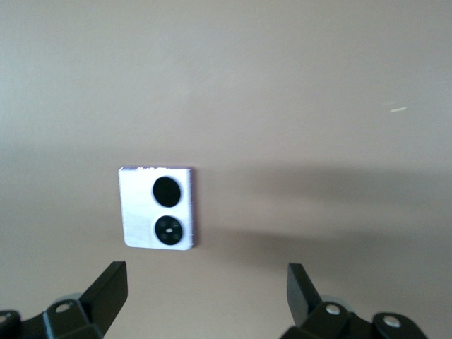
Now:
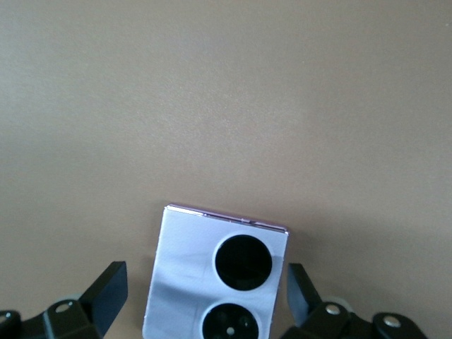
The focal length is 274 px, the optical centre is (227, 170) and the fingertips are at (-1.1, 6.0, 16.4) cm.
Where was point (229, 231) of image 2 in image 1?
[156, 176]
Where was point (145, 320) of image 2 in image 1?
[124, 234]
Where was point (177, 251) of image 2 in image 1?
[131, 192]
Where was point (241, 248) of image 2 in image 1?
[165, 183]
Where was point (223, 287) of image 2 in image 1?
[160, 207]
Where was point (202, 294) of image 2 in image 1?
[150, 213]
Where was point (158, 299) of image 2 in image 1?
[128, 220]
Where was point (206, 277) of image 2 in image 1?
[150, 203]
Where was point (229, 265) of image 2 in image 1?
[160, 194]
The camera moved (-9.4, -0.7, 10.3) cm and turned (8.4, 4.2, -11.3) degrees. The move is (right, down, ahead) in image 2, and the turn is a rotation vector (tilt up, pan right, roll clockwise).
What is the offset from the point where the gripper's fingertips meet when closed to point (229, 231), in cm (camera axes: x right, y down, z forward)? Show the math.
Match in image 1: (156, 176)
Lens distortion: small
With the camera's turn undone = (156, 176) rotated by (-8.4, -4.2, 11.3) degrees = (130, 200)
Parallax in x = 130 - 229 = -99 px
Pixels from centre = 130 - 227 = -97 px
Depth = (focal length * move right - pixels from centre * move ahead) / parallax = (274 * (-9.4) - (-97) * 10.3) / (-99) = (-2575.6 - (-999.1)) / (-99) = -1576.5 / (-99) = 15.9 cm
Right of the camera = (x - centre x) * depth / focal length = (229 - 227) * 15.9 / 274 = 0.1 cm
Down from the camera = (y - centre y) * depth / focal length = (231 - 170) * 15.9 / 274 = 3.5 cm
From the fingertips = (right, down, depth) - fingertips = (0.1, 3.5, 15.9) - (-1.1, 6.0, 16.4) = (1.2, -2.5, -0.5) cm
Is that point where the fingertips would close? no
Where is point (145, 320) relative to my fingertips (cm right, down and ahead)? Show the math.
Match in image 1: (124, 234)
Lens distortion: small
With the camera's turn undone = (124, 234) rotated by (-8.4, -4.2, 11.3) degrees = (80, 255)
Parallax in x = 80 - 145 = -65 px
Pixels from centre = 80 - 227 = -147 px
Depth = (focal length * move right - pixels from centre * move ahead) / parallax = (274 * (-9.4) - (-147) * 10.3) / (-65) = (-2575.6 - (-1514.1)) / (-65) = -1061.5 / (-65) = 16.3 cm
Right of the camera ~ -4.9 cm
Down from the camera ~ 9.1 cm
From the fingertips = (right, down, depth) - fingertips = (-4.9, 9.1, 16.3) - (-1.1, 6.0, 16.4) = (-3.8, 3.1, -0.1) cm
Is that point where the fingertips would close? no
